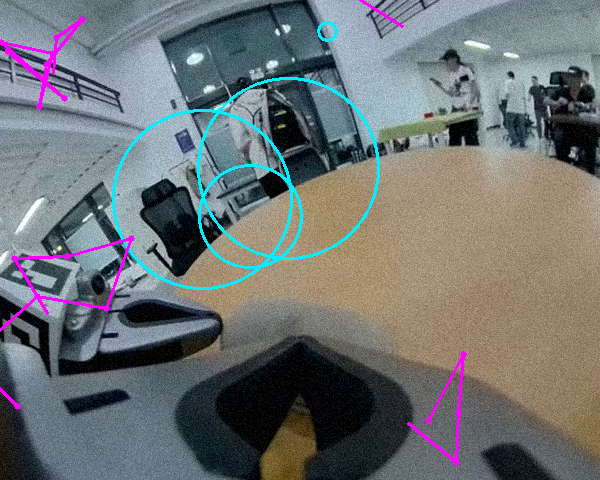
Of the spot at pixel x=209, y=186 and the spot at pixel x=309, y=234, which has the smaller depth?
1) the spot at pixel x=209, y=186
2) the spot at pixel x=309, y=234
2
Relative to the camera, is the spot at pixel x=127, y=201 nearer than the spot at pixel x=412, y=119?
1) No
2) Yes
2
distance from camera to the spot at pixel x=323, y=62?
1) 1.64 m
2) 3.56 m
2
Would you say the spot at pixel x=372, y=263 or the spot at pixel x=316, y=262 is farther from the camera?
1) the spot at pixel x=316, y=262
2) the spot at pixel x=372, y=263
1
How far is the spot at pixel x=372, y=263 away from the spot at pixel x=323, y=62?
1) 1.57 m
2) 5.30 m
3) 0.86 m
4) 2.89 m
2
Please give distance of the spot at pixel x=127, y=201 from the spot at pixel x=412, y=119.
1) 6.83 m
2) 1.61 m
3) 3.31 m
1
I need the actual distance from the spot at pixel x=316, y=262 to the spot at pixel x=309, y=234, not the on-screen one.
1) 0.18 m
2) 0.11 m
2
